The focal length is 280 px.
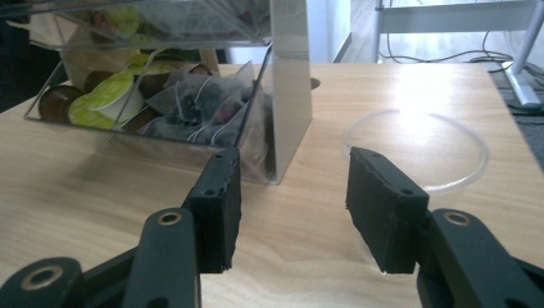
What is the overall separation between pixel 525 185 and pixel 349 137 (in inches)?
7.11

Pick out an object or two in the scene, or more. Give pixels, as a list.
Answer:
- clear cup [417, 150]

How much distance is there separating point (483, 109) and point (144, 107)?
374 millimetres

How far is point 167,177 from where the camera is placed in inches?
11.96

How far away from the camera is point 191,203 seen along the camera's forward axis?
2.82 inches

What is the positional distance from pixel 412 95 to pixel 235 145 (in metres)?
0.278

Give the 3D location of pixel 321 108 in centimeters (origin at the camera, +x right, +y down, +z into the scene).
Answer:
(6.6, -6.0, 37.2)

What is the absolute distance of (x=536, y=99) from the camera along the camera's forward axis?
1.298 m

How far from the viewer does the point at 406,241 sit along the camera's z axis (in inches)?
2.87

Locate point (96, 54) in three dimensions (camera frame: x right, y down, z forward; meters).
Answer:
(-0.210, -0.119, 0.333)

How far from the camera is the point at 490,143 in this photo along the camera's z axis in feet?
0.897

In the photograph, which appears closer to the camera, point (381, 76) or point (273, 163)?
point (273, 163)

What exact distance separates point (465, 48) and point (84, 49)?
2.301 m

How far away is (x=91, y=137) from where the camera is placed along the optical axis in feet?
1.051

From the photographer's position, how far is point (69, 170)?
0.342 metres

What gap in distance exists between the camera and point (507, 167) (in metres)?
0.247

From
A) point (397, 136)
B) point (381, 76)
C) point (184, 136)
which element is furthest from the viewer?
point (381, 76)

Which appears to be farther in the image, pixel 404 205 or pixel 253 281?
pixel 253 281
